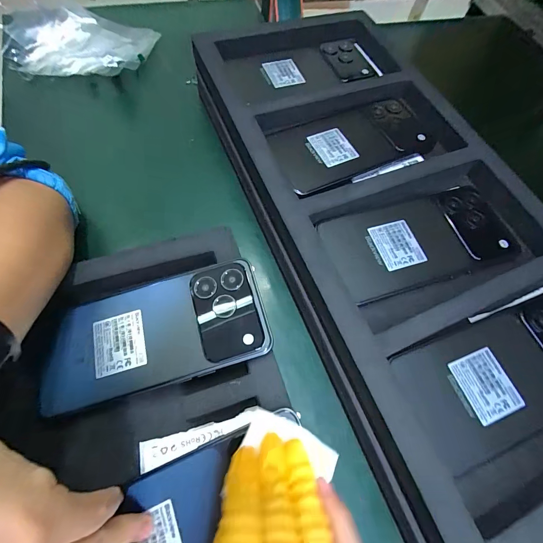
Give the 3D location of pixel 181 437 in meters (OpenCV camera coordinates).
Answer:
(-0.062, 0.114, 0.206)

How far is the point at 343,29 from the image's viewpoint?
347mm

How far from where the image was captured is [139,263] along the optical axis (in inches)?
9.45

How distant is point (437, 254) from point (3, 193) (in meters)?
0.317

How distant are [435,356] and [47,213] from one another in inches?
11.52

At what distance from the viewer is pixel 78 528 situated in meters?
0.123

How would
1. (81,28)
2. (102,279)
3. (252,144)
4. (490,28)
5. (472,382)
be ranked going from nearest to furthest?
(472,382) → (102,279) → (252,144) → (81,28) → (490,28)

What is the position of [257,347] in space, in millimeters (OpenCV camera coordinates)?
(-10, 52, 206)

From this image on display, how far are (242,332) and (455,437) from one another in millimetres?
149

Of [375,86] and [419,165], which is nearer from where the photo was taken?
[419,165]

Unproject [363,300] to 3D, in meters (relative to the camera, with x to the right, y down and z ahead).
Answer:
(0.067, 0.021, 0.220)

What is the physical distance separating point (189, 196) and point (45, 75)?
0.247 m

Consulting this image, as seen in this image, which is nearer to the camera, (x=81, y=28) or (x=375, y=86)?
(x=375, y=86)

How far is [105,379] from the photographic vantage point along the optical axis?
204 millimetres

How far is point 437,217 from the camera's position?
25.9 cm

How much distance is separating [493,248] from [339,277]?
0.141m

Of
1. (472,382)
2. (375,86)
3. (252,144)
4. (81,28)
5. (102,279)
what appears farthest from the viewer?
(81,28)

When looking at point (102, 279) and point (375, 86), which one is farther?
point (375, 86)

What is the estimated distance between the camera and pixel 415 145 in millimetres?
297

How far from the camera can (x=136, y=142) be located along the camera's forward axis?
45.3 cm

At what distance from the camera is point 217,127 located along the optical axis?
33.6 centimetres

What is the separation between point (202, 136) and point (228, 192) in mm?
103

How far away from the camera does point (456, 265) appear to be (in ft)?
0.793
